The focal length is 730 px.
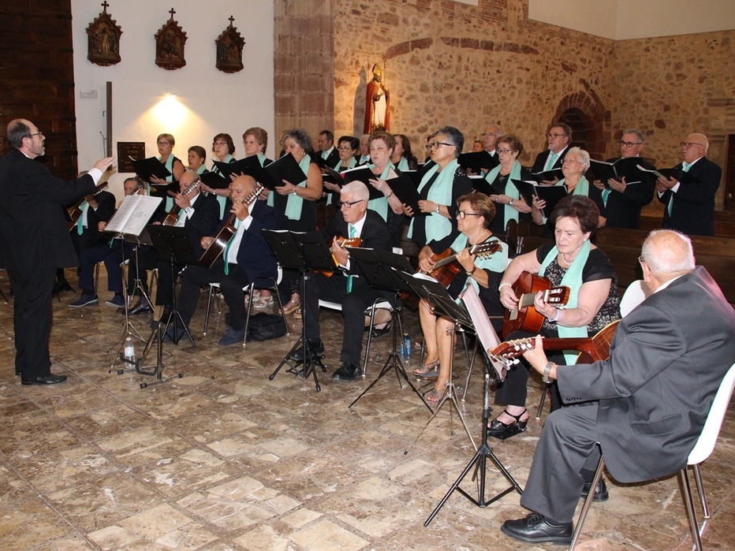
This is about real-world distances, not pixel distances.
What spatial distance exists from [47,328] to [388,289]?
8.44ft

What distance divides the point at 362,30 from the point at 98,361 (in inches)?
331

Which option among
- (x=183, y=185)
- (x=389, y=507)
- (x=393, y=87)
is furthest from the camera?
(x=393, y=87)

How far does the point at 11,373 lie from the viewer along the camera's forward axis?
5643 mm

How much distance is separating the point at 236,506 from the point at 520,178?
4673 millimetres

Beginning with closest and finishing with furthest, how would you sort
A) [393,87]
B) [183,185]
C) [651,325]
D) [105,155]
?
[651,325]
[183,185]
[105,155]
[393,87]

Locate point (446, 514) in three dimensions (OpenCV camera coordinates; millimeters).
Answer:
(388, 1170, 3593)

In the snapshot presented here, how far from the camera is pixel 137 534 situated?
3.37 metres

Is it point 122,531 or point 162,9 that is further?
point 162,9

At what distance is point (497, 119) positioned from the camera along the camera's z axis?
51.8ft

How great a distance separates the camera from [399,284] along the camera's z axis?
4671 mm

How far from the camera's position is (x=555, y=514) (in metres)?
3.30

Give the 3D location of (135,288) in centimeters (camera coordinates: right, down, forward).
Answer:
(-231, 13, 725)

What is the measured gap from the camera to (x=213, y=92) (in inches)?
457

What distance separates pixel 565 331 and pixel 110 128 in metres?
8.40

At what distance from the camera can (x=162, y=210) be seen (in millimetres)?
8099

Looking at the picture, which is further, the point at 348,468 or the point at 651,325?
the point at 348,468

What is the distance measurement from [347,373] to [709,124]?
46.8 feet

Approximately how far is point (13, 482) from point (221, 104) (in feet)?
28.7

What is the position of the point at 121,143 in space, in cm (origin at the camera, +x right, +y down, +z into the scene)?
(-359, -192, 1063)

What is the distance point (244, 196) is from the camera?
6.51 meters

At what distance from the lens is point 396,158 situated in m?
8.94

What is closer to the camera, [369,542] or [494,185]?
[369,542]
